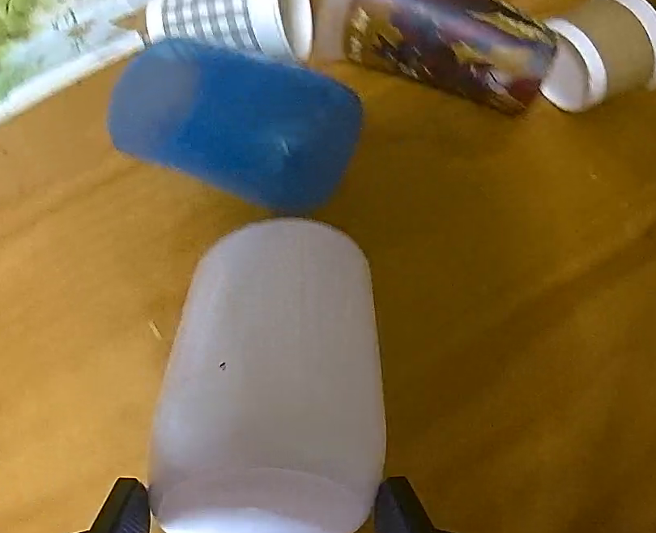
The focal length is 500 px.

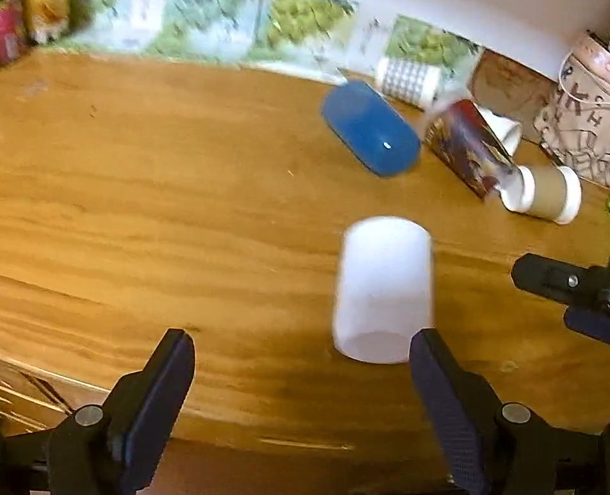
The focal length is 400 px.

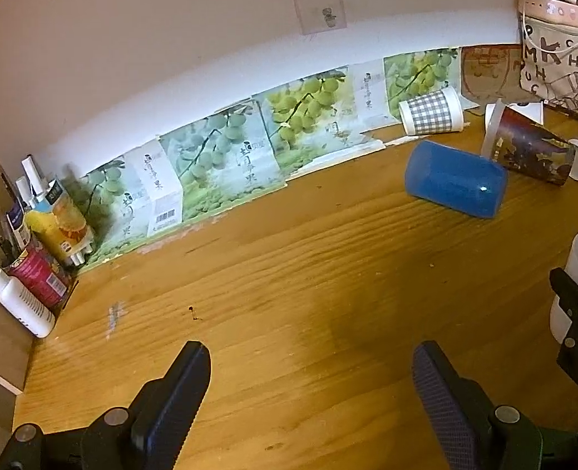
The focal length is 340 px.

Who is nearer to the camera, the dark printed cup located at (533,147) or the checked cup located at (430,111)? the dark printed cup
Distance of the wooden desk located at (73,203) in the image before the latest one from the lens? 29.8 cm
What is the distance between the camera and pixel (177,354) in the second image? 10.5 cm
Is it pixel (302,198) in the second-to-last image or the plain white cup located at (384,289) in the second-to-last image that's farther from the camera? pixel (302,198) in the second-to-last image
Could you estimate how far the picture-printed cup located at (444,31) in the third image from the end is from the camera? 22.8 cm
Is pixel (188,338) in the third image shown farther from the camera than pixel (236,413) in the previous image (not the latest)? yes
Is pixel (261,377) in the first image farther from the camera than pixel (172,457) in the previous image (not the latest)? no
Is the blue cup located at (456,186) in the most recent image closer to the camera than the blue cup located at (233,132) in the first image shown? no
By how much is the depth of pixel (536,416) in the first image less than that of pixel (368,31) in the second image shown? 36.6 cm
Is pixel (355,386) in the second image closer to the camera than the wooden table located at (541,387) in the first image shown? no
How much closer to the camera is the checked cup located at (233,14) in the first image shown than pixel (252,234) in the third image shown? 16.9 cm
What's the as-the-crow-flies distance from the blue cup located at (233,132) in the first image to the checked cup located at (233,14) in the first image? 8.9 cm
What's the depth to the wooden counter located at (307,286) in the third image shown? 32.9 cm
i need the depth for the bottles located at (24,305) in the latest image 35.1 cm
